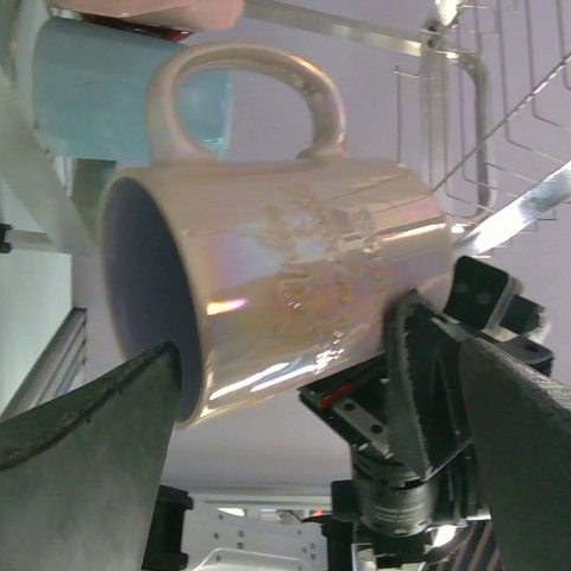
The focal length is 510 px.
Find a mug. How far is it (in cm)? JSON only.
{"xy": [264, 255], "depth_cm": 15.0}
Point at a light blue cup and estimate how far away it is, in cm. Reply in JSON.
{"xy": [96, 62], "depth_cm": 29.6}
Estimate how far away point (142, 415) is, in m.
0.114
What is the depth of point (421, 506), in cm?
30.4
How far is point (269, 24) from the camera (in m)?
0.576
